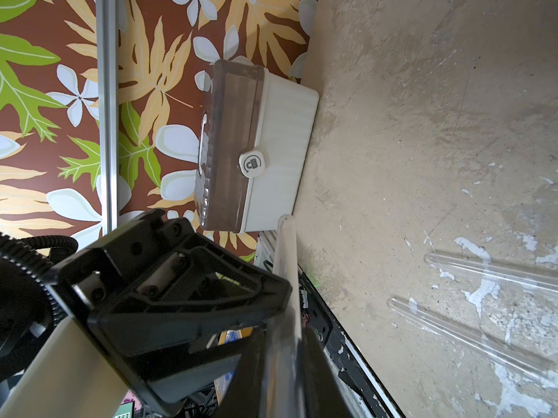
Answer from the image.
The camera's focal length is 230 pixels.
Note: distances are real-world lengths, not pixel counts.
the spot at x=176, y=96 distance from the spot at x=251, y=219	32cm
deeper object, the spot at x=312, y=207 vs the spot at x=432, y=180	The spot at x=312, y=207
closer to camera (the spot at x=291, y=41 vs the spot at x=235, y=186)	The spot at x=235, y=186
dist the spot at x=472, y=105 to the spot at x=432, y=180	8cm
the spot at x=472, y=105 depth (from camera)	25cm
